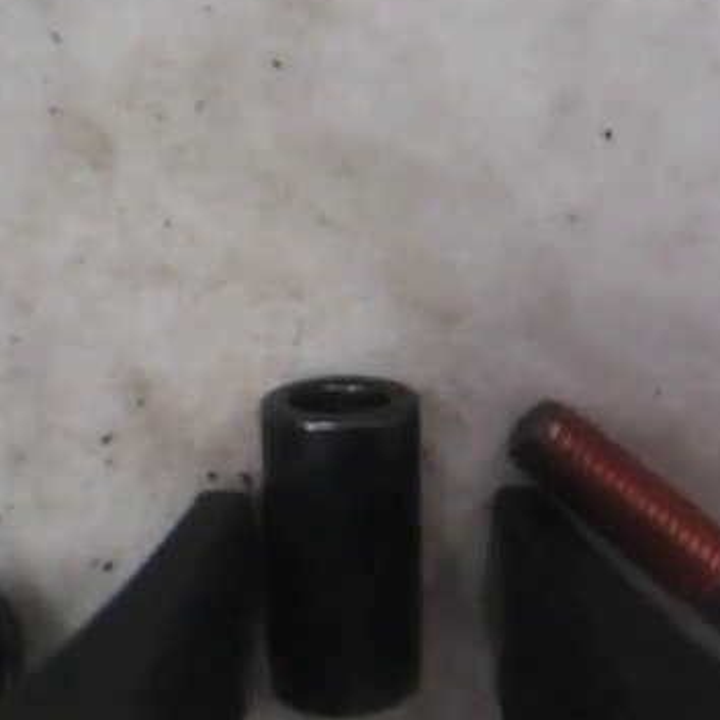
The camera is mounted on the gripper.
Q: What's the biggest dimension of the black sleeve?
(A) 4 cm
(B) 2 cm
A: A
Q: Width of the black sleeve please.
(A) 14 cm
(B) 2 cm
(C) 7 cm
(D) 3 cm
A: B
